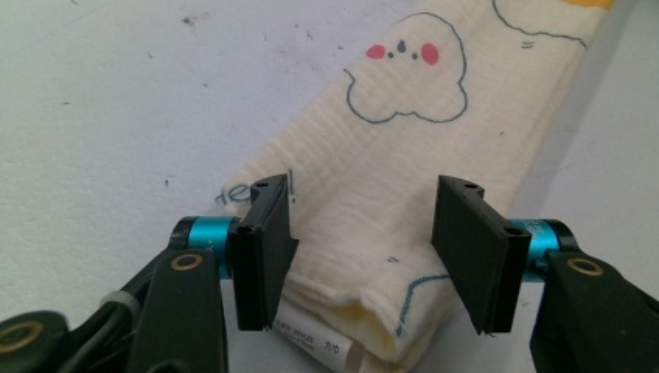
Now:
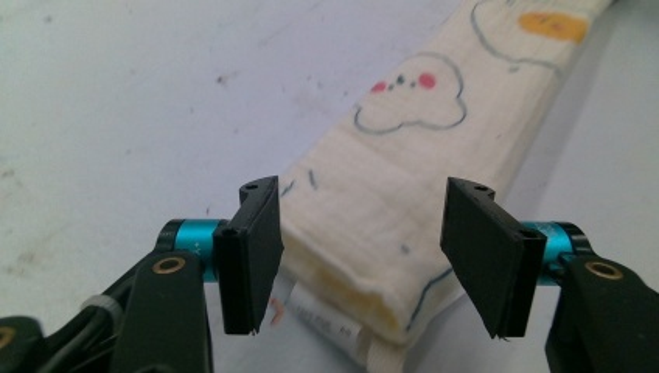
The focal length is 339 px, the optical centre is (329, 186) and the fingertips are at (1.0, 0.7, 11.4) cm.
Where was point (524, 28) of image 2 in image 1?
out of view
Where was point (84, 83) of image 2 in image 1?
[8, 10]
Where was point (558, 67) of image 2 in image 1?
[582, 41]
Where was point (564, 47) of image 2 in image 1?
[589, 16]
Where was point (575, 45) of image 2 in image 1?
[603, 15]
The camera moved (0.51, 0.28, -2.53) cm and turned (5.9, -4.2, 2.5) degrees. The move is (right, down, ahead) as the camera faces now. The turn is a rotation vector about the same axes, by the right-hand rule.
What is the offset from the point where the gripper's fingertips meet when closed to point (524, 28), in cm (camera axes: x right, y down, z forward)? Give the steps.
Match in image 1: out of view, so can't triangulate
Depth by eye ≈ 18.3 cm
Right of the camera ≈ 10.7 cm
Down from the camera ≈ -8.6 cm
From the fingertips = (right, down, depth) - fingertips = (10.7, -8.6, 18.3) - (1.0, 0.7, 11.4) = (9.7, -9.3, 6.9) cm
Is that point where the fingertips would close? no
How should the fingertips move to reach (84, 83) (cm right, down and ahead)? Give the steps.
Match in image 1: (8, 10)
Lens distortion: small
Corrected for the turn = (8, 10) rotated by (-5.9, 4.2, -2.5) degrees = (58, 73)
Shift in x = 58 - 84 = -26 px
Pixels from centre = 58 - 329 = -271 px
Depth = (focal length · move right - pixels from centre · move ahead) / shift = (339 · 0.51 - (-271) · (-2.53)) / (-26) = (172.89 - 685.63) / (-26) = -512.74 / (-26) = 19.7 cm
Right of the camera ≈ -14.4 cm
Down from the camera ≈ -6.1 cm
From the fingertips = (right, down, depth) - fingertips = (-14.4, -6.1, 19.7) - (1.0, 0.7, 11.4) = (-15.4, -6.8, 8.3) cm
Is that point where the fingertips would close? no
